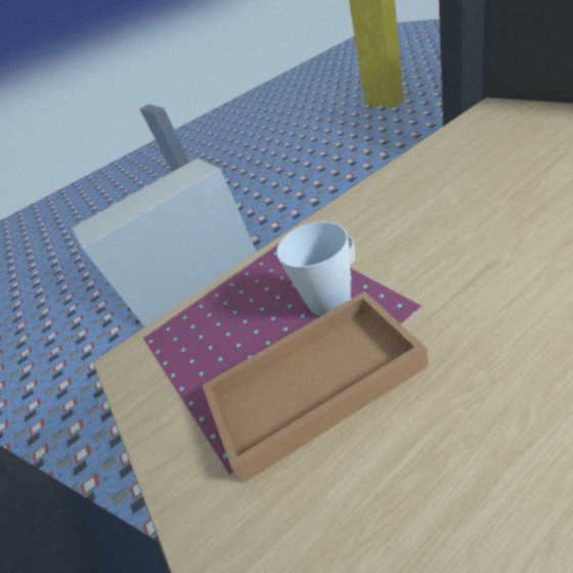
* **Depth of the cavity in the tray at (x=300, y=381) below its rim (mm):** 26
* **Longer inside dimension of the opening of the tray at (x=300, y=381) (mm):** 220
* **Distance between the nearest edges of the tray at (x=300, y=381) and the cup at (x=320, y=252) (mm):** 14
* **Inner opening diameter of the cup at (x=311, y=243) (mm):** 90
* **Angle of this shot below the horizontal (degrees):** 39
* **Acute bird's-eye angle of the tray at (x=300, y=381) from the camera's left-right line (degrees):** 26
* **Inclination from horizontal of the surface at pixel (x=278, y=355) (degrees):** 88
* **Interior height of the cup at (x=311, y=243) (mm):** 99
